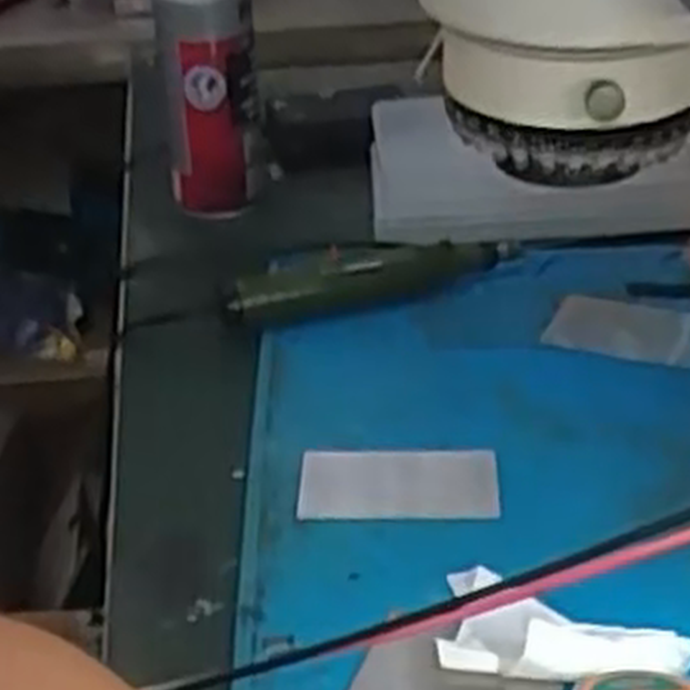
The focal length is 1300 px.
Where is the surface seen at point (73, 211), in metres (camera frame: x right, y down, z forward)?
(-0.268, -0.130, 1.309)

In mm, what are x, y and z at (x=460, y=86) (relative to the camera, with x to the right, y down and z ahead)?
(40, -88, 454)

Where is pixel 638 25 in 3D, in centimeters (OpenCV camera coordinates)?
(9.0, -9.8, 41.0)

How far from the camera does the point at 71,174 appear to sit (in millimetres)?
1304

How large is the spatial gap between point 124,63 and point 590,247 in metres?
0.444

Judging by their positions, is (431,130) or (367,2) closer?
(431,130)

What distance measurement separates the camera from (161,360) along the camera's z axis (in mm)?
618

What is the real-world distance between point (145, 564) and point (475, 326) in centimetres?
23.0

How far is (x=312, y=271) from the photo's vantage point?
0.694 meters

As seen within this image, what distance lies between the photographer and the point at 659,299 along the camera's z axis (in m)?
0.666

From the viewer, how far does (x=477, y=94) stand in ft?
1.475

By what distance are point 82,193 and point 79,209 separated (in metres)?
0.017

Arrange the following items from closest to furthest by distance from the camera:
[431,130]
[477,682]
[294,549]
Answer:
[477,682] < [294,549] < [431,130]

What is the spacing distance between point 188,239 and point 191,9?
0.124 metres

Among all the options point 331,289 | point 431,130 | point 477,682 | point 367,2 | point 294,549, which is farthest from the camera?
point 367,2

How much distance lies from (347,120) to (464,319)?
22.9 centimetres

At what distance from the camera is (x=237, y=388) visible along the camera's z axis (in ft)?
1.956

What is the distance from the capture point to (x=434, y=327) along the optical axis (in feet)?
2.152

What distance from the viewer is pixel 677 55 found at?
41.8 cm

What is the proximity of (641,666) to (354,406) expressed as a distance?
207 millimetres

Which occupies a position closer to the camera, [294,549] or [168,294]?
[294,549]

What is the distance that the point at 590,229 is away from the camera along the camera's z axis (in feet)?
2.400

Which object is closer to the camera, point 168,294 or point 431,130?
point 168,294
